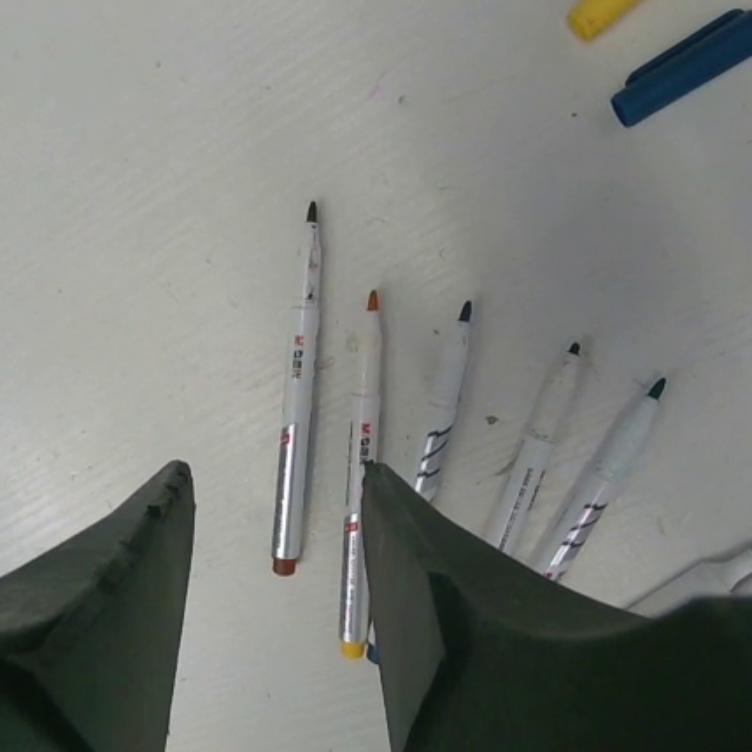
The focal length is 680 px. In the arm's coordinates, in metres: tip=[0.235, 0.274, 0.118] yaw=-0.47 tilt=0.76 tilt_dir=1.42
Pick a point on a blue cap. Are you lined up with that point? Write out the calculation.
Blue cap: at (740, 32)
Where the gripper would land, going straight down: (355, 404)
Error right in the image ~ 0.105 m
Error up in the image ~ 0.111 m
Image right, in the arm's axes = (cos(yaw), sin(yaw)) = (cos(-0.47), sin(-0.47)) = (0.892, -0.453)
Image up, in the arm's axes = (-sin(yaw), cos(yaw)) = (0.453, 0.892)
Move = error right * image right + error up * image up = 0.105 * (0.892, -0.453) + 0.111 * (0.453, 0.892) = (0.144, 0.051) m
New position = tip + move = (0.235, 0.274) + (0.144, 0.051) = (0.379, 0.325) m
Distance to move = sqrt(0.144**2 + 0.051**2) = 0.153 m
Lined up (within 0.02 m)? 0.153 >= 0.02, so no
